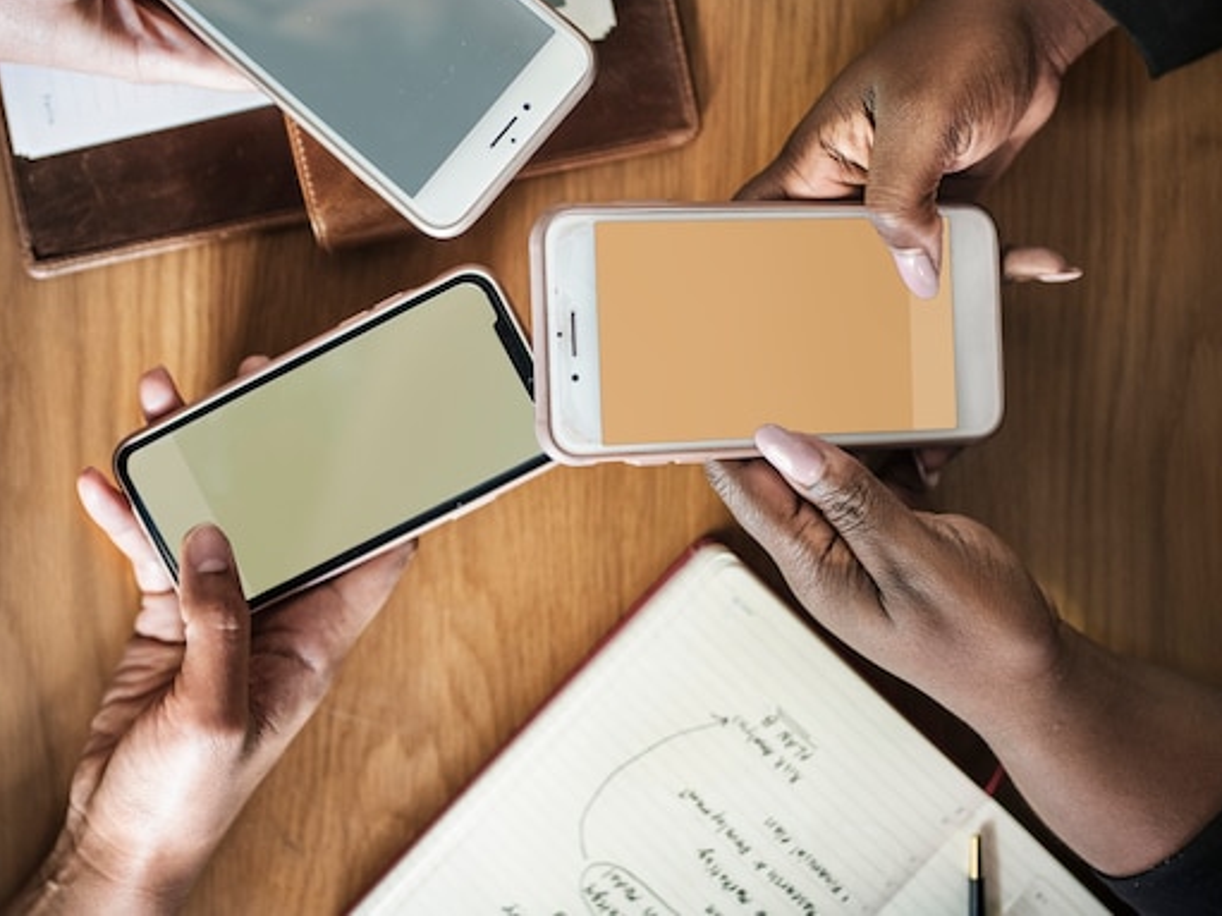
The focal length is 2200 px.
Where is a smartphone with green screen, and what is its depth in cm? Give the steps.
Location: (347, 441)
Edges: (147, 527), (529, 355)
Size in pixels = √((529 - 147)² + (527 - 355)²) = 419 px
Physical size ≈ 13.6 cm
Distance = focal length × physical size / size in pixels = 2200 × 13.6 / 419 = 71.4 cm
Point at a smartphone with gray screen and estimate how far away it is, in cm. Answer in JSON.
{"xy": [359, 5], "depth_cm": 69.4}
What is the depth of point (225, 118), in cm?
72.6
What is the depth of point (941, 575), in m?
0.65
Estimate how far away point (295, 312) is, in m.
0.73
